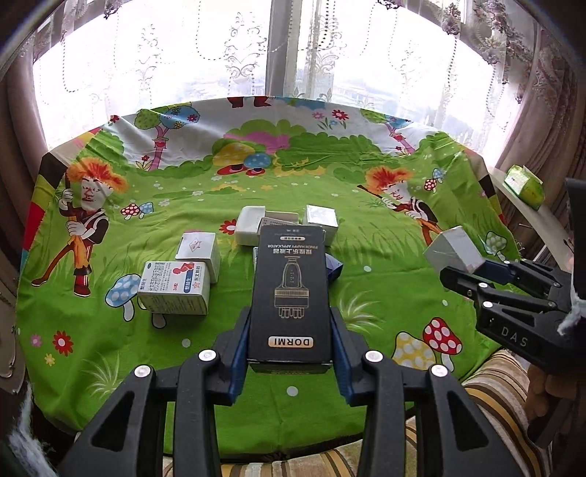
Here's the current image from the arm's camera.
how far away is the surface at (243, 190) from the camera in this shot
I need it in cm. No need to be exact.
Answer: 38 centimetres
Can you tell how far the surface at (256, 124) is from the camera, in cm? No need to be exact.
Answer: 46 centimetres
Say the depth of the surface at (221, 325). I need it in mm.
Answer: 212 millimetres
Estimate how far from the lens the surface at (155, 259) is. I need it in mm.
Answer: 255 millimetres
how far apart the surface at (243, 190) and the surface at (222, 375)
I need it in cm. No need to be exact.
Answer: 35 centimetres
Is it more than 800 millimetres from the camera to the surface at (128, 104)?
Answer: No
